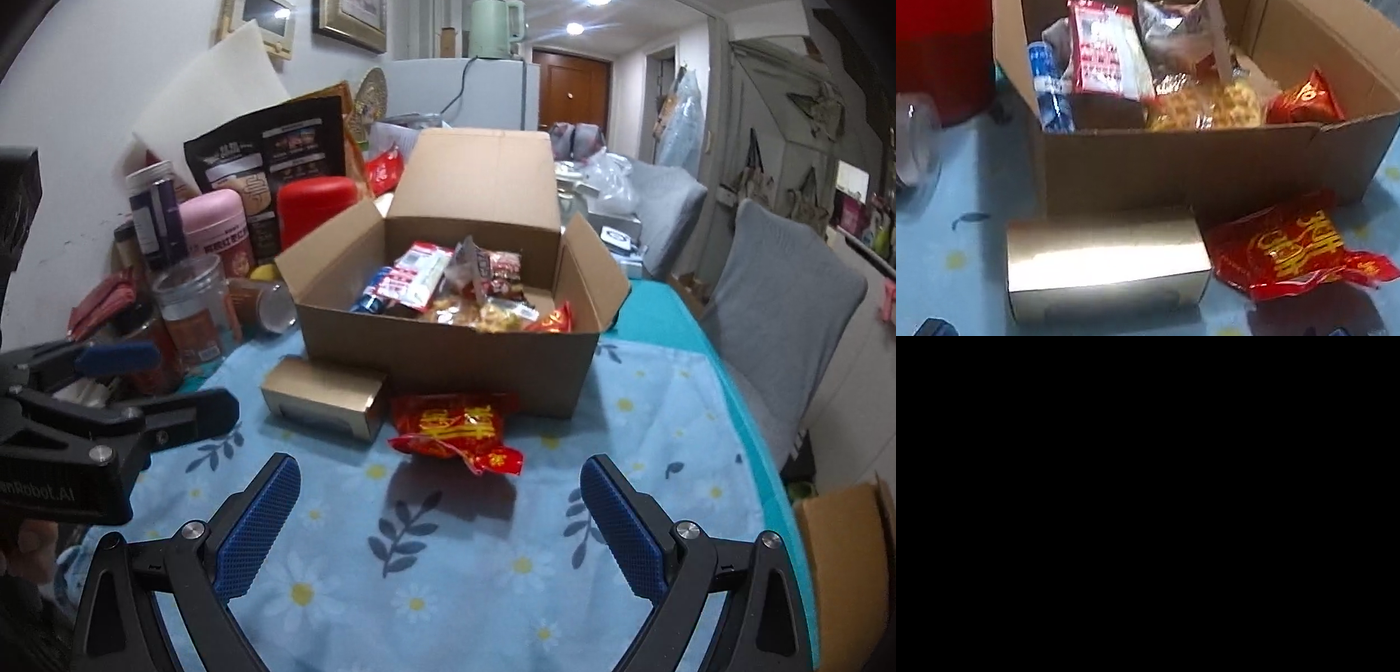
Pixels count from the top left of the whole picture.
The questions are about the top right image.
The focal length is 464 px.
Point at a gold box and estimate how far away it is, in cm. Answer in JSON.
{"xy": [1107, 270], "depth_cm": 21.9}
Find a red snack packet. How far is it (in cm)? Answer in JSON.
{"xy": [1292, 254], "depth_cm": 24.3}
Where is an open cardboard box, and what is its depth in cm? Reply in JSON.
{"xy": [1186, 164], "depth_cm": 23.2}
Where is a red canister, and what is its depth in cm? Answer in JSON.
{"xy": [926, 6], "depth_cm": 26.5}
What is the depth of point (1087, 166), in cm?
21.9
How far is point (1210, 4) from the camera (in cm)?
29.8
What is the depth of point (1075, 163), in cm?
21.7
